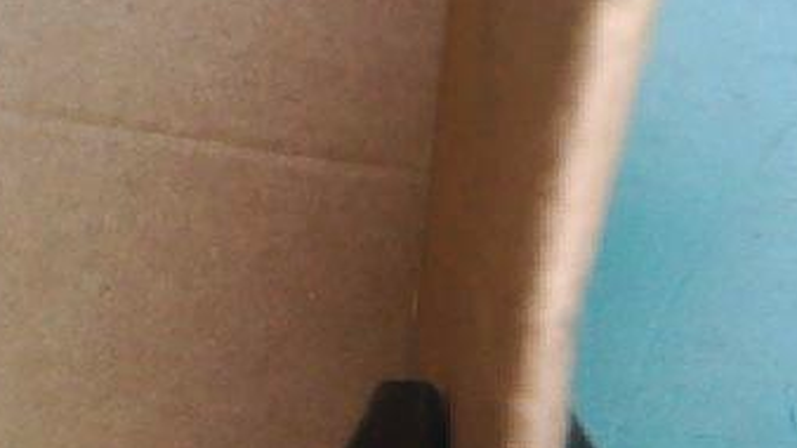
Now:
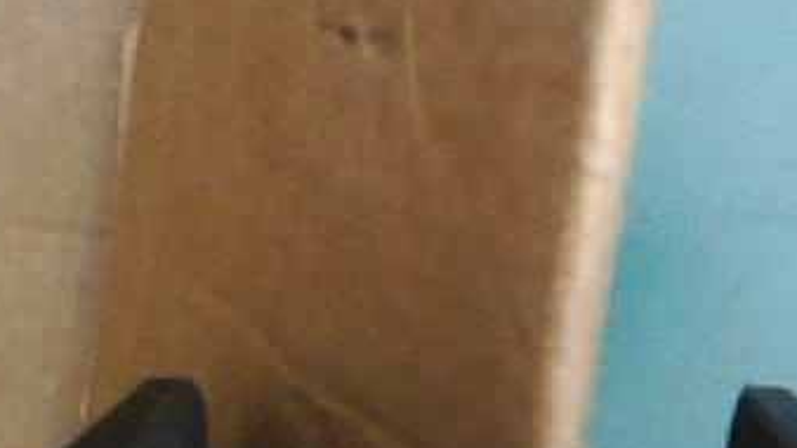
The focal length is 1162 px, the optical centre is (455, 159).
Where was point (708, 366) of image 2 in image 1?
[753, 222]
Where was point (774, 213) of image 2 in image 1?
out of view
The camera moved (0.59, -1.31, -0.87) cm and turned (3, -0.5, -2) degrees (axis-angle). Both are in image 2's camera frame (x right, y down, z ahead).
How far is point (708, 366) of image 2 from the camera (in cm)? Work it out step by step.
Match in image 1: (753, 222)
Lens distortion: small
Without the rotation = (753, 222) rotated by (-3, 0.5, 2) degrees = (762, 294)
Parallax in y = 294 − 366 = -72 px
Pixels from centre = 294 − 159 = 135 px
Depth = (focal length × move down − pixels from centre × move ahead) ÷ parallax = (1162 × (-1.31) − 135 × (-0.87)) ÷ (-72) = (-1522.22 − (-117.45)) ÷ (-72) = -1404.77 ÷ (-72) = 19.5 cm
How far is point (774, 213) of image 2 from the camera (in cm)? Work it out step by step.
Match in image 1: out of view, so can't triangulate
Depth by eye ≈ 18.6 cm
